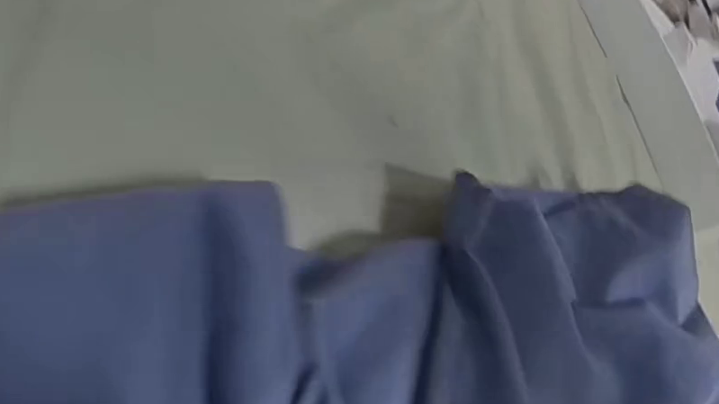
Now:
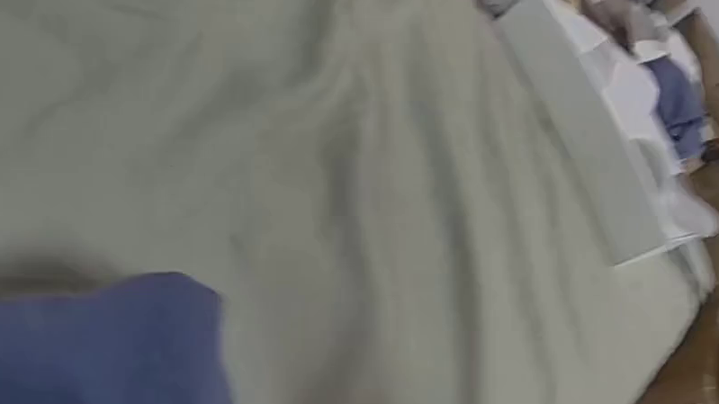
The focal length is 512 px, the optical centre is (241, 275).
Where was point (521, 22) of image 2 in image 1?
out of view
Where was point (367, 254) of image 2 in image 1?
[500, 163]
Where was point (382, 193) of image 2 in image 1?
[507, 114]
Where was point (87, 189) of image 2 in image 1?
[256, 41]
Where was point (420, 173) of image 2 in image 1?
[535, 105]
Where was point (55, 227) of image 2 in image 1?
[226, 68]
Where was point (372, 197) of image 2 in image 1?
[500, 114]
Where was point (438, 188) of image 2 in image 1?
[549, 123]
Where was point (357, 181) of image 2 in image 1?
[487, 97]
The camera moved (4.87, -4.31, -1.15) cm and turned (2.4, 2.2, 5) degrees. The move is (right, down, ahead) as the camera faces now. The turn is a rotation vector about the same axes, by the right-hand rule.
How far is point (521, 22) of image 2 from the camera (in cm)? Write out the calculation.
Same point in image 1: out of view, so can't triangulate
Depth by eye ≈ 42.5 cm
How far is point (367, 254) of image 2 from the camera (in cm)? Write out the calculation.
Same point in image 1: (500, 163)
Lens distortion: too large to triangulate
Depth by eye ≈ 23.5 cm
